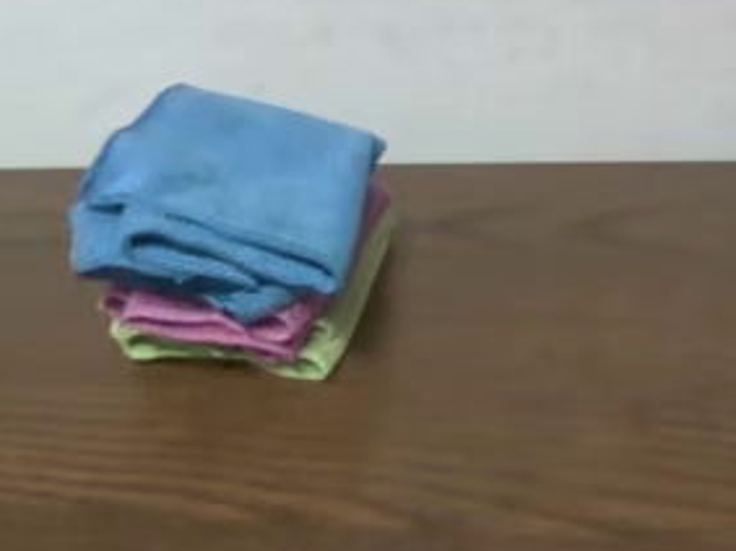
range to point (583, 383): 40 centimeters.
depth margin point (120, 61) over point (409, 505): 32 centimeters.
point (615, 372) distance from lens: 40 centimeters.
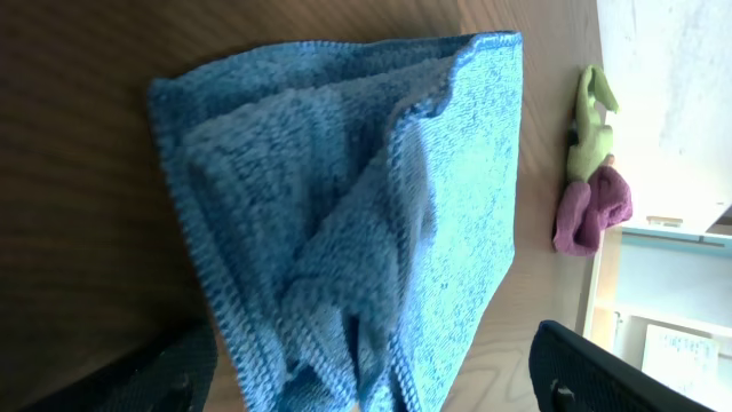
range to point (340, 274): 9 centimeters.
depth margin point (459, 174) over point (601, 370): 6 centimeters.
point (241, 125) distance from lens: 8 centimeters.
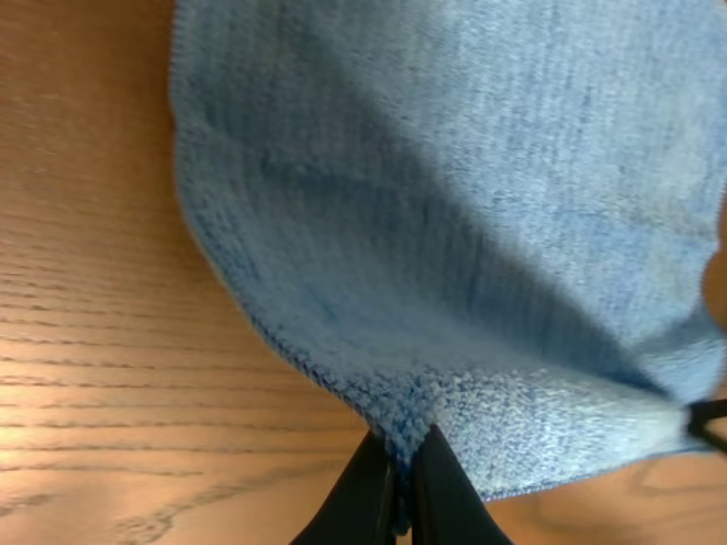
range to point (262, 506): 20 centimeters.
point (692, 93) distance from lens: 26 centimeters.
